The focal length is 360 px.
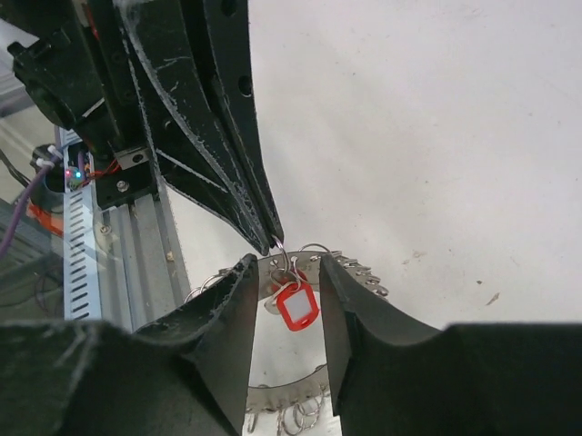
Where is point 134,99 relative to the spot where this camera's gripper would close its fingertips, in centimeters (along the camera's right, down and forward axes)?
(-7.3, -7.5, 1.7)

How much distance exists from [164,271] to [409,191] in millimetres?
258

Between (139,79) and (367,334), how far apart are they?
0.14m

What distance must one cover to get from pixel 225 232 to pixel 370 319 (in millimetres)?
295

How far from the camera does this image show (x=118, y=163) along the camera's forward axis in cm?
42.7

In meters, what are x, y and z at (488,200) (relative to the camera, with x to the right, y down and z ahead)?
(0.185, -0.019, 0.331)

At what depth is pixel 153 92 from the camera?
6.32 inches

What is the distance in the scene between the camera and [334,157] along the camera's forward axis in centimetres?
39.1

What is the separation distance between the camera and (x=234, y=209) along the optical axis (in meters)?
0.18

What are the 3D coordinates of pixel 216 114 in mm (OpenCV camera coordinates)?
(-35, -49, 163)

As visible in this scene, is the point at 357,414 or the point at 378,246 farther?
the point at 378,246

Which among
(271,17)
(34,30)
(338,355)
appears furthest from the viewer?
(271,17)

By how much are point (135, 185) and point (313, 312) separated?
0.30m

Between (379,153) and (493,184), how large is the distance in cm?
11.5

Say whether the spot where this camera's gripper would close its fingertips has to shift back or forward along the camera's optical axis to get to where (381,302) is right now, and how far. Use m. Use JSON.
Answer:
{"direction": "back", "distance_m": 0.055}

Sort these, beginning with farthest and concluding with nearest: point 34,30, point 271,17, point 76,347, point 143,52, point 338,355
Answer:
point 271,17 > point 34,30 > point 143,52 > point 338,355 > point 76,347

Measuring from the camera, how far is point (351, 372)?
73mm

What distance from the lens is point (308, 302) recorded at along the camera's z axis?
0.656 ft

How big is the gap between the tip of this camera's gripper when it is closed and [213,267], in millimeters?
211

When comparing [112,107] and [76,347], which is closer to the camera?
[76,347]

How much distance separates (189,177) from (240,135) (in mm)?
47

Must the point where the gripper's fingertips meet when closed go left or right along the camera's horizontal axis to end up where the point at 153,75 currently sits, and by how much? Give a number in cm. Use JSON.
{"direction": "left", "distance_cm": 5.4}

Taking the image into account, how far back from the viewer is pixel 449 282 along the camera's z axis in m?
0.30

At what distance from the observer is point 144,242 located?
37.9 centimetres

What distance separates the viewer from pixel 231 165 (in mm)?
164

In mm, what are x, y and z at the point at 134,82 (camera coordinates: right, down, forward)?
(-71, -62, 158)

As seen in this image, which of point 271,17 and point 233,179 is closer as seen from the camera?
point 233,179
